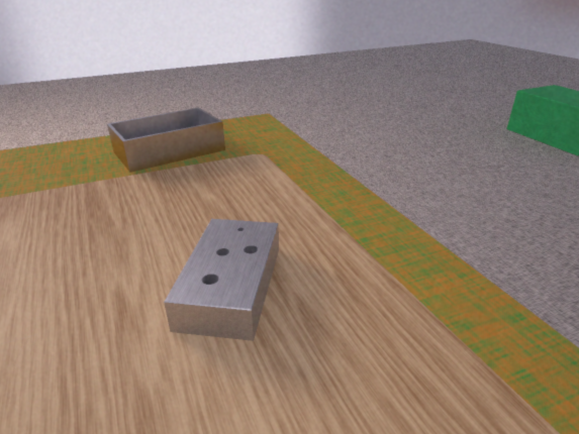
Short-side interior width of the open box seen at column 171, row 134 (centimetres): 6.7
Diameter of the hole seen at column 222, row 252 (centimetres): 0.9
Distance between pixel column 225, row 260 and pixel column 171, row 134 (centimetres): 25.2
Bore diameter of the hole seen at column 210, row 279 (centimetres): 1.1
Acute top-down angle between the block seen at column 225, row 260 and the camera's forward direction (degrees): 8
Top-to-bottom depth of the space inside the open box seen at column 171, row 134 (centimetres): 3.3
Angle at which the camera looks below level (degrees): 30
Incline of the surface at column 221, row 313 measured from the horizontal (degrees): 90
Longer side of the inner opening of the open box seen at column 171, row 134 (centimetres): 11.2
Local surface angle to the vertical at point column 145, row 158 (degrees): 0
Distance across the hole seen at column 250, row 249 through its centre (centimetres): 1.0
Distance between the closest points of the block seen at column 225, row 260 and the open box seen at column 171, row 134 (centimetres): 18.8
